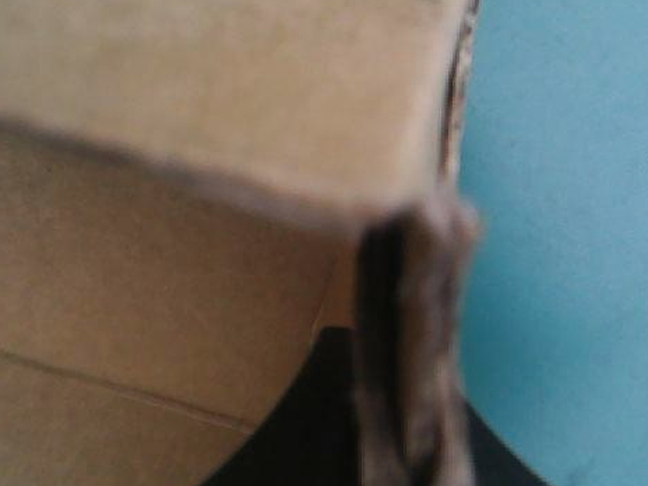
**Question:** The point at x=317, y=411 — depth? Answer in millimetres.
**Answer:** 91 millimetres

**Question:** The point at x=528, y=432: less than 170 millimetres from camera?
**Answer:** nope

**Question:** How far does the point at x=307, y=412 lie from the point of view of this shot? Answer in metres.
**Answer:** 0.091 metres

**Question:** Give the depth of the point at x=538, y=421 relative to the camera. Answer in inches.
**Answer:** 8.8 inches

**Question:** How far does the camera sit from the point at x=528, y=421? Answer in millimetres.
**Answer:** 223 millimetres

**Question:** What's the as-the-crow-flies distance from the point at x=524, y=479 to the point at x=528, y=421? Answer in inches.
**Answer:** 6.1 inches

